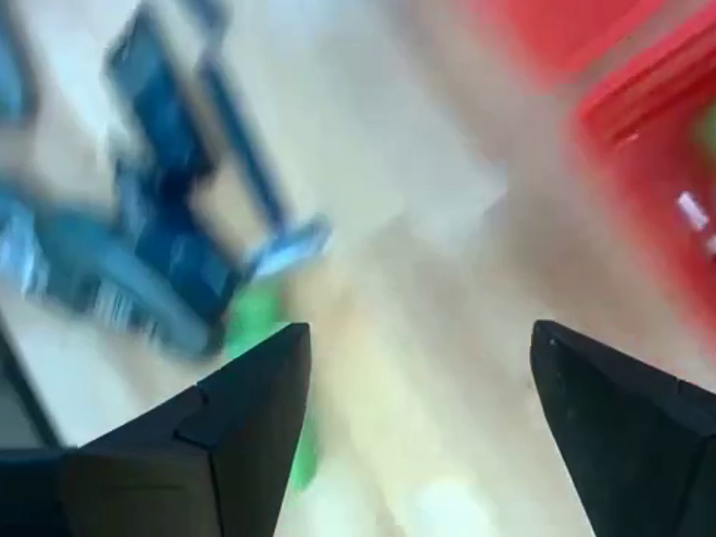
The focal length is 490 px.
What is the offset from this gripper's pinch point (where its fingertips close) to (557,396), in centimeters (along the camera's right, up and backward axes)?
(2.2, -0.6, 1.7)

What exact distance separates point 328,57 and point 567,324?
0.161 m

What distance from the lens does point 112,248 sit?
248 millimetres

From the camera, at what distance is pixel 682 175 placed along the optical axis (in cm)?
17.2

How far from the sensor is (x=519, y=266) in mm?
201

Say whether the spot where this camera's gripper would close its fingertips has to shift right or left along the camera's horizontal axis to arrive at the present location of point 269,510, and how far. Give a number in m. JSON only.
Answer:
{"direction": "left", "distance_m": 0.031}

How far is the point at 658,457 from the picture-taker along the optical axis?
0.063m

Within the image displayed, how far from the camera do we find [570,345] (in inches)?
3.47

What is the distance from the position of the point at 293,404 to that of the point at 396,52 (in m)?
0.175

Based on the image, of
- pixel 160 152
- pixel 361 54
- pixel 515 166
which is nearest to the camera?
pixel 515 166

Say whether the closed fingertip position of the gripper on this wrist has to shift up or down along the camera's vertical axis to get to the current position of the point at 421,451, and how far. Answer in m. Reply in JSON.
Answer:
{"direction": "down", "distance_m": 0.068}

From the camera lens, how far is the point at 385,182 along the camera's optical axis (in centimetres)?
22.2

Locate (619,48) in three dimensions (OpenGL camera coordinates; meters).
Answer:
(0.099, 0.083, -0.175)

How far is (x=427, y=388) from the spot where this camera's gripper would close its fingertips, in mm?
121

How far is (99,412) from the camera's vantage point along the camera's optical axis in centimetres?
31.0

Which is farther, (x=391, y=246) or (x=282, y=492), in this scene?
(x=391, y=246)

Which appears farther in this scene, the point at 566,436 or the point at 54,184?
the point at 54,184

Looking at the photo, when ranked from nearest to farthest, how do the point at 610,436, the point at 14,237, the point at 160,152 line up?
the point at 610,436
the point at 160,152
the point at 14,237

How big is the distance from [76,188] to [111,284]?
0.087 metres

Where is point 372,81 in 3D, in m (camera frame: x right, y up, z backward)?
(0.007, 0.085, -0.220)

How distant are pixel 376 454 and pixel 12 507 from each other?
8.48 inches

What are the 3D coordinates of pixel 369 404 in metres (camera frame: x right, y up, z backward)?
(0.006, -0.066, -0.235)

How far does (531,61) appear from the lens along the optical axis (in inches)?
7.54

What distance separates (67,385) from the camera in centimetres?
31.9

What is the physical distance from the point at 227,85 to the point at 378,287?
12.9cm

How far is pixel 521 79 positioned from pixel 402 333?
0.121 m

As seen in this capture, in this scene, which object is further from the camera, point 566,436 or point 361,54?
point 361,54
